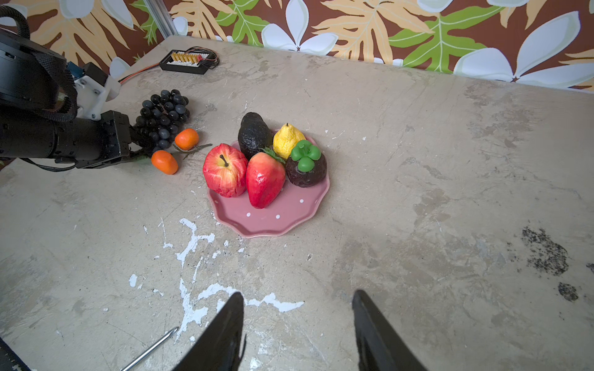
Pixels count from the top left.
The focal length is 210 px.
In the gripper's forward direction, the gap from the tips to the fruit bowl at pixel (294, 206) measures 21cm.
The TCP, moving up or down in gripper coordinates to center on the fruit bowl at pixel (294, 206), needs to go 9cm down.
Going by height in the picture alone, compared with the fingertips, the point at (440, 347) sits lower.
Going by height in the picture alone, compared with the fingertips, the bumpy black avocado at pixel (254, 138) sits higher.
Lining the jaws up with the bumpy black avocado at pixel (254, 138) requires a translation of 6cm left and 0cm up.
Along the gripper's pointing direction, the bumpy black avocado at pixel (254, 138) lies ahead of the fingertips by 26cm.
